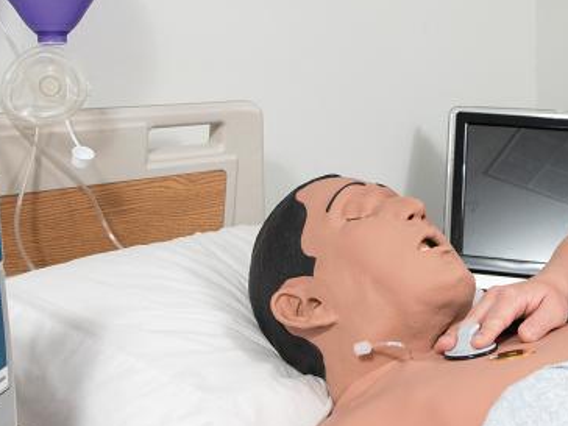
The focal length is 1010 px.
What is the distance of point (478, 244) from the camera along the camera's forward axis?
2.22m

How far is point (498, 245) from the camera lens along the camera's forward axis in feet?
7.24

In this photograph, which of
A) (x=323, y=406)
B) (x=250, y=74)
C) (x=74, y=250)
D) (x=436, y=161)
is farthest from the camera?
(x=436, y=161)

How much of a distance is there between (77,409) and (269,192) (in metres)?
0.89

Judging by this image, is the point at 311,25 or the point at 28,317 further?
the point at 311,25

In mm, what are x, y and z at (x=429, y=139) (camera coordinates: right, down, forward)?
(357, -179, 2436)

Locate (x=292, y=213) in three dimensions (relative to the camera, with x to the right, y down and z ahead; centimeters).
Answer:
(1, 0, 142)

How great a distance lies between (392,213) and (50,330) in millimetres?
466

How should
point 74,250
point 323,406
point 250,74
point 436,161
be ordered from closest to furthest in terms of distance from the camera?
point 323,406 → point 74,250 → point 250,74 → point 436,161

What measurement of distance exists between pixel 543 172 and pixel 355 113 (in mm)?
442

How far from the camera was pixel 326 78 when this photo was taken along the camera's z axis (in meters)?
2.16

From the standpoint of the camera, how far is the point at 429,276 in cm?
129

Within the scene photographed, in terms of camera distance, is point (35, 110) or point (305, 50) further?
point (305, 50)

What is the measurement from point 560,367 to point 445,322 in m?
0.29

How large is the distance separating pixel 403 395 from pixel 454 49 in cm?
146

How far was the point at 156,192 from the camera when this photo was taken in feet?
5.66

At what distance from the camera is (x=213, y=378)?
4.18ft

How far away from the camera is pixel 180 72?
1.87 m

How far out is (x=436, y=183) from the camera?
2.49 metres

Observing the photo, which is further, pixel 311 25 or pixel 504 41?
pixel 504 41

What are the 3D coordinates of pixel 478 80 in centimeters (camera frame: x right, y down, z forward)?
(50, -34, 255)

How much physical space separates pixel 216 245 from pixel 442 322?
43 cm

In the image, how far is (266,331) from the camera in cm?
144
